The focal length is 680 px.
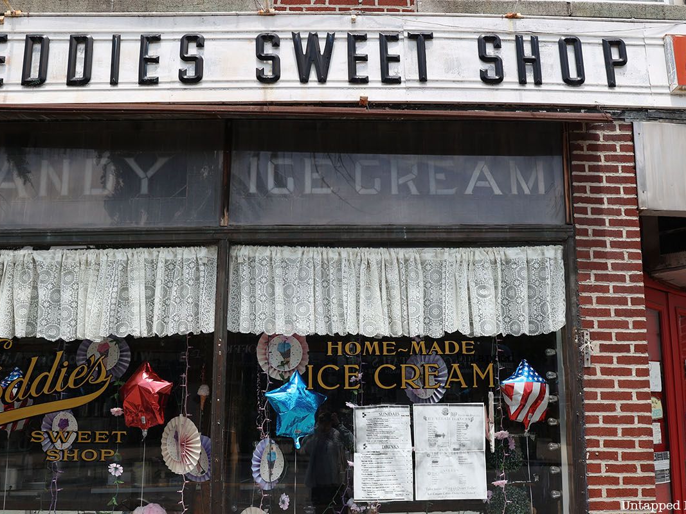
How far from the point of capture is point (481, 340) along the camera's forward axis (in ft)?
16.8

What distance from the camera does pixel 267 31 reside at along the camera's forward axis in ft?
17.5

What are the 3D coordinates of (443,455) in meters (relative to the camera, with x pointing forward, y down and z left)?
(4.97, 1.46, -0.74)

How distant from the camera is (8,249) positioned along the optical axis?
5200 mm

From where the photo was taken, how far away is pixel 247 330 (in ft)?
16.5

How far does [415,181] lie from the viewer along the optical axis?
520 cm

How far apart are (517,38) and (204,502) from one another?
422 centimetres

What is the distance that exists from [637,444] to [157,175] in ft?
13.2

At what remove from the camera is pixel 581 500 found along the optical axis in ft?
15.7

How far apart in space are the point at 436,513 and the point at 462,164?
2610 mm

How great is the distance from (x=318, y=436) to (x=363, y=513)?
24.8 inches

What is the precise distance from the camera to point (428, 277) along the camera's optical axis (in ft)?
16.7

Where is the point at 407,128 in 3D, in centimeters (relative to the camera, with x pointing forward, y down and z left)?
(529, -100, -50)

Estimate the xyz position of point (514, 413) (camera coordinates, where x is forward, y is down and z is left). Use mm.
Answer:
(5027, 1162, -1275)

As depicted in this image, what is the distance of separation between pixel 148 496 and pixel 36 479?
0.87m

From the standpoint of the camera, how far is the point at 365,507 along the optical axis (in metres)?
4.92

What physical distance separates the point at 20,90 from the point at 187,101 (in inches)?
50.8

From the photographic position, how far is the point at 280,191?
5153 millimetres
